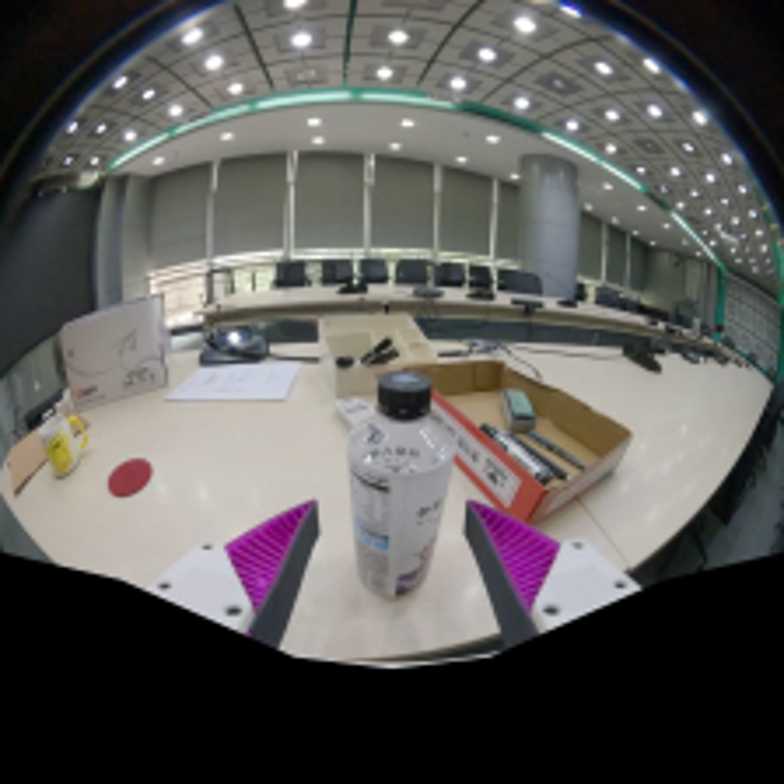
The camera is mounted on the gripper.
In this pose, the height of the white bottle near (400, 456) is 18.9 cm.
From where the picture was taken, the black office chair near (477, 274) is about 556.3 cm away.
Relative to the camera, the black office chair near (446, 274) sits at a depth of 504.8 cm.
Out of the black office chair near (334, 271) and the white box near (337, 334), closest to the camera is the white box.
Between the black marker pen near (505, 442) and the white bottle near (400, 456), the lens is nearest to the white bottle.
